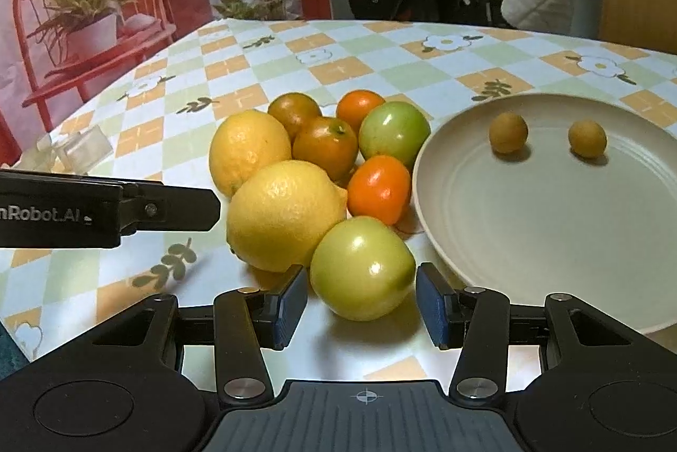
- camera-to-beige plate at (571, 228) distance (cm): 20.0
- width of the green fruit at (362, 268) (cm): 4.3
